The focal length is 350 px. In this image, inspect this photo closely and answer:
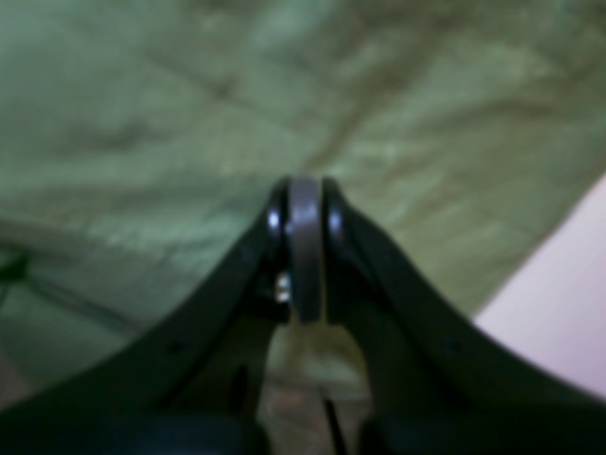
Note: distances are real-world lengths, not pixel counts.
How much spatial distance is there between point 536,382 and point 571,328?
0.143 meters

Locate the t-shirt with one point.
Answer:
[132, 126]

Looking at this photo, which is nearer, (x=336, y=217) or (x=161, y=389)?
(x=161, y=389)

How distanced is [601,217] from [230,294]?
159 millimetres

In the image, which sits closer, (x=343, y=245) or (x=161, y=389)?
(x=161, y=389)

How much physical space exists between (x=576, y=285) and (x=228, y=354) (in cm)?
16.1

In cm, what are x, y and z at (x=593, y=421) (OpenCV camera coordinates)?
(3.4, 2.3, 3.8)

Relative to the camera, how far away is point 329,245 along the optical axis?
9.3cm

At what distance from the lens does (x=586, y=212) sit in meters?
0.139

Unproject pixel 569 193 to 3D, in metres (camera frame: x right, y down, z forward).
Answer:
(0.110, -0.014, 0.137)

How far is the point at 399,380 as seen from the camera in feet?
0.223

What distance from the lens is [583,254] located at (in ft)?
0.477

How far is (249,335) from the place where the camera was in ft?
0.252

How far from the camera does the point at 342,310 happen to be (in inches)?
3.83

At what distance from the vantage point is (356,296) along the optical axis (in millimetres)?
87

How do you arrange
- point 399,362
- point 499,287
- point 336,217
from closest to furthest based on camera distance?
point 399,362
point 336,217
point 499,287

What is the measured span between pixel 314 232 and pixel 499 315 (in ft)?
0.356

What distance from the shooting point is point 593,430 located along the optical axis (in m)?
0.037
